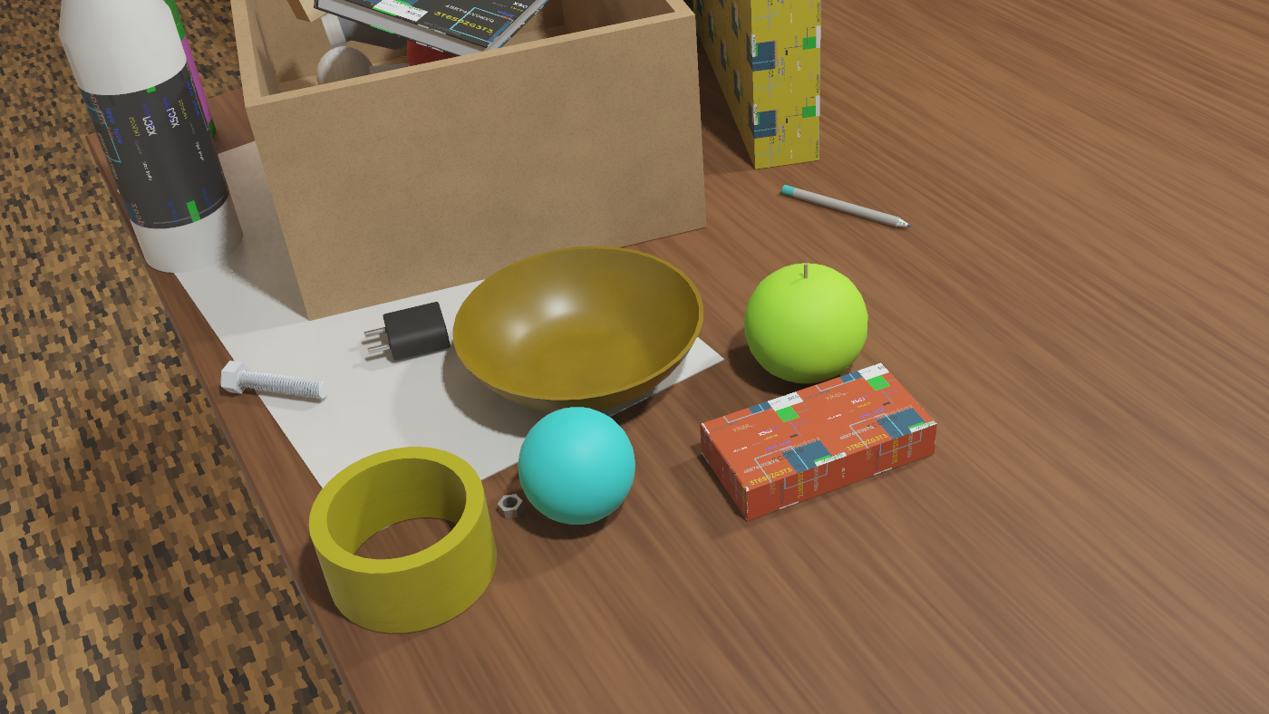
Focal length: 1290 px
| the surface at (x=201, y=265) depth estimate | 98 centimetres |
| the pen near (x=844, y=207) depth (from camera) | 97 centimetres |
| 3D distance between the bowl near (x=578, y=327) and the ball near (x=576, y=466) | 20 centimetres |
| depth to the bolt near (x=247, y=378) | 85 centimetres |
